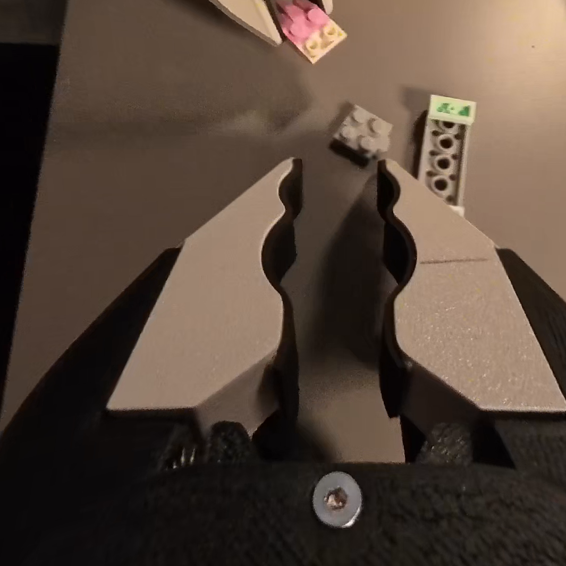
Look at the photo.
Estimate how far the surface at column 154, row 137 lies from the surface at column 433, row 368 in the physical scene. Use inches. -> Roughly 5.3 in in a straight line.
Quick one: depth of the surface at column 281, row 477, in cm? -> Depth: 5.8 cm.
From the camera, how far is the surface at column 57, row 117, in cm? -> 16.7 cm from the camera.
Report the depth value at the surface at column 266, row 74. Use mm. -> Roughly 157 mm from the viewpoint.
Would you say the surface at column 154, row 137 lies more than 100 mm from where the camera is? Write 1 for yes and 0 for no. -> 1
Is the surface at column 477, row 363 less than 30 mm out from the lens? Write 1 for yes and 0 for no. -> 0
